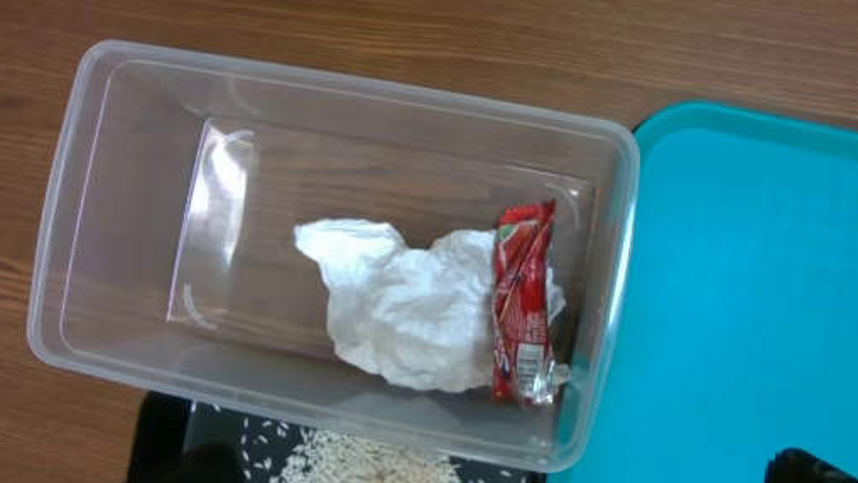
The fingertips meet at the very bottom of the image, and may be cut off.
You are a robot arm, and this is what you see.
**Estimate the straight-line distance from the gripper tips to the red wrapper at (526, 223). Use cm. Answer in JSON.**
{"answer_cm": 27.3}

